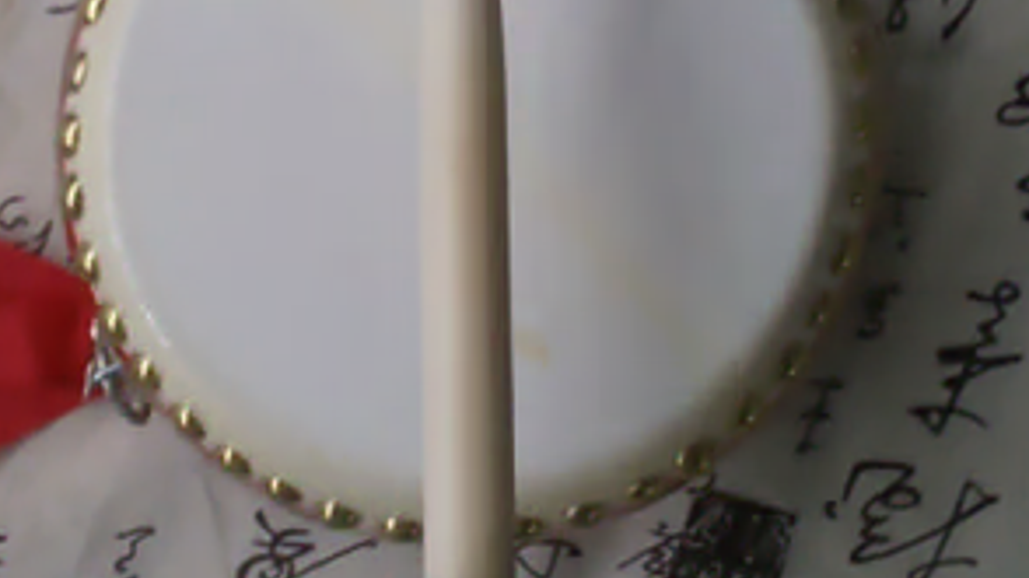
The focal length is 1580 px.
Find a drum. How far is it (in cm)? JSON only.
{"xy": [684, 26], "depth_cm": 30.9}
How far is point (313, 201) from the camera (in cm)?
31.0
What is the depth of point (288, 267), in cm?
31.0
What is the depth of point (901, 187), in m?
0.42
